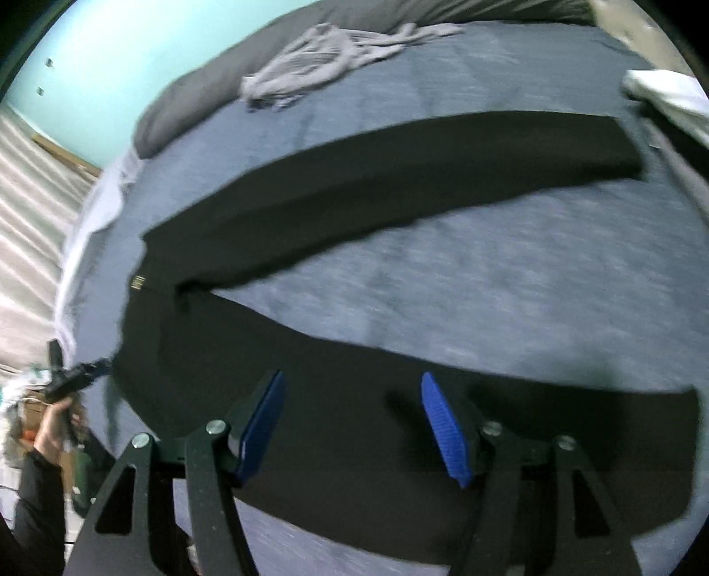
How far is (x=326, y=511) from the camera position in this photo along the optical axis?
0.176 m

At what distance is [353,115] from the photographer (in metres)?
0.361

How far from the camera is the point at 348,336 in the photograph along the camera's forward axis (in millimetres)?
244

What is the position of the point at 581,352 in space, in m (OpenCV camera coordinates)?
(0.169, 0.036, 0.148)

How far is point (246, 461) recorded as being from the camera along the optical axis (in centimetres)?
6.7

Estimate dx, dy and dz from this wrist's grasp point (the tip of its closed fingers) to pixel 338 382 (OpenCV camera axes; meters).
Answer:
(-0.014, 0.029, 0.093)

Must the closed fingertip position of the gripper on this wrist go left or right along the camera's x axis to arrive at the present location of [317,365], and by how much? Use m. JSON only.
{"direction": "left", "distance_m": 0.034}

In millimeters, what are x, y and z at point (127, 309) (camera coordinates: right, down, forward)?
(-477, 12, 426)

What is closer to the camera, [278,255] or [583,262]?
[583,262]

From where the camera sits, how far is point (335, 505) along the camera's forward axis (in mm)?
176

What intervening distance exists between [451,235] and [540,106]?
0.871 ft

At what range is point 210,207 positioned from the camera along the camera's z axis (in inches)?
15.70

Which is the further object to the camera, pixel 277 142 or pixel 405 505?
pixel 277 142

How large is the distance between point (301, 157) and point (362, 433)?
1.130 ft

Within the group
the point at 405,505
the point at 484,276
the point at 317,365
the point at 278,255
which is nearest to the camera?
the point at 405,505

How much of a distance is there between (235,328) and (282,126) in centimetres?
41.0

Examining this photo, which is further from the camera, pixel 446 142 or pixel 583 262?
pixel 446 142

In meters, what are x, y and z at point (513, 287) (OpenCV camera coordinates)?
(0.127, -0.013, 0.192)

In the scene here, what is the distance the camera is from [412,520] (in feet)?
0.493

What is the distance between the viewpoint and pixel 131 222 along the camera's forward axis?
692 millimetres

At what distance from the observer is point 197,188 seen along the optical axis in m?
0.492

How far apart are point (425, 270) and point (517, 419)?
0.146m

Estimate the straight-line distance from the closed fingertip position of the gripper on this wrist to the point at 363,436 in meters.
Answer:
0.093

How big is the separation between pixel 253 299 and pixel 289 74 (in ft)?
1.769

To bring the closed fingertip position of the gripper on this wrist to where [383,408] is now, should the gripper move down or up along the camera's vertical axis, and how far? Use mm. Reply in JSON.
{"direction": "down", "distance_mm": 44}

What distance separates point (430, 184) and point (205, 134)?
2.653ft

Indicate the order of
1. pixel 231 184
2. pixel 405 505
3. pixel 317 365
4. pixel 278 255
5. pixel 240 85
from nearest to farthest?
pixel 405 505 → pixel 317 365 → pixel 278 255 → pixel 231 184 → pixel 240 85
